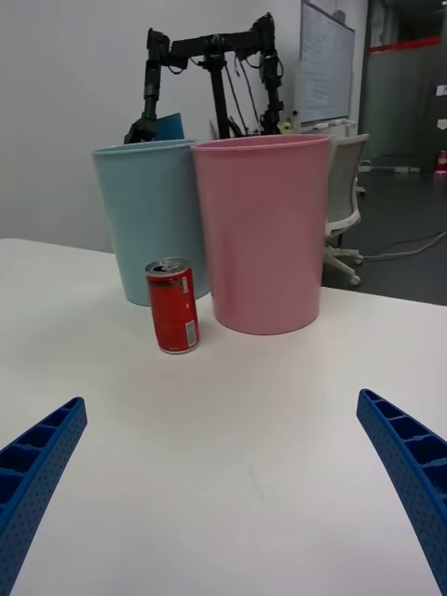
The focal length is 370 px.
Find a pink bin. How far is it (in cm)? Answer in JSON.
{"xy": [264, 218], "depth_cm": 38.8}
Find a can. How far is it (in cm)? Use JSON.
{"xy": [171, 289], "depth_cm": 39.6}
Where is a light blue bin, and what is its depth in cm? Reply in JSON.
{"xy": [149, 201], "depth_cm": 47.6}
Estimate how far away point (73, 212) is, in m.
1.766
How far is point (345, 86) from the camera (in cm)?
419.6
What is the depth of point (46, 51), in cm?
151.1
